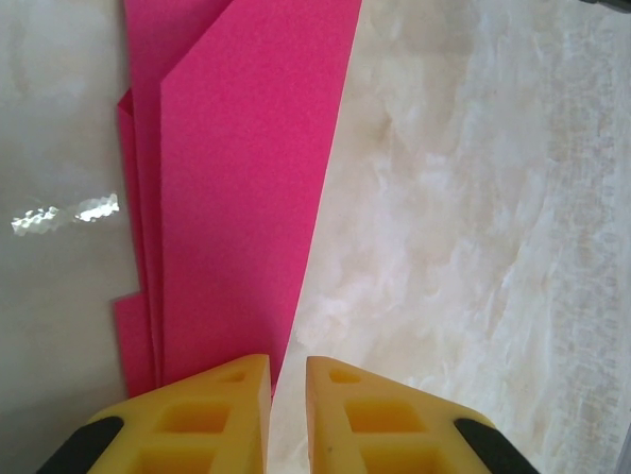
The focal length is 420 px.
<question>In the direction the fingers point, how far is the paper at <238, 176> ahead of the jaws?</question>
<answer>Approx. 0.4 inches.</answer>
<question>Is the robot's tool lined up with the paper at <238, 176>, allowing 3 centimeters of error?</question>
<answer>No.</answer>
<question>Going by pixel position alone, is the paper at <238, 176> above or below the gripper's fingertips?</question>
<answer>Above.</answer>
